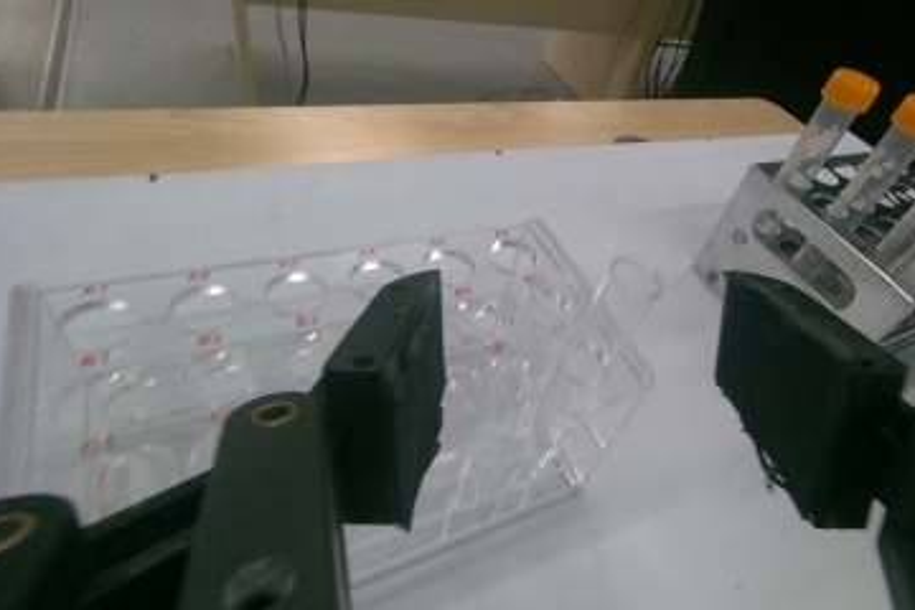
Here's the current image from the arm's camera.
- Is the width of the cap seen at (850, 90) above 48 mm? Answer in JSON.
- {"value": false}
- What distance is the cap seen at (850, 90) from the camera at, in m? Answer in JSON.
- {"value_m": 0.241}
